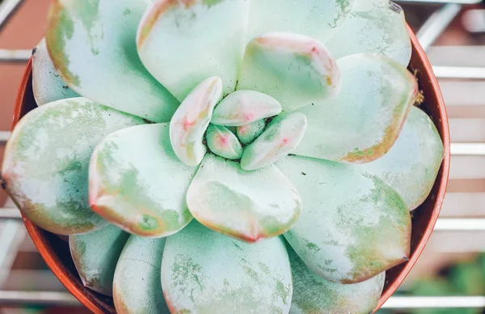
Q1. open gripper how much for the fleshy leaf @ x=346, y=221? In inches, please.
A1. About 1.0 inches.

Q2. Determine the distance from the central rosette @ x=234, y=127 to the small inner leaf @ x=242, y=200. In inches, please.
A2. The distance is about 0.8 inches.

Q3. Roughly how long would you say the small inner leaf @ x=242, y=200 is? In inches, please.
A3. Best guess, 0.9 inches.

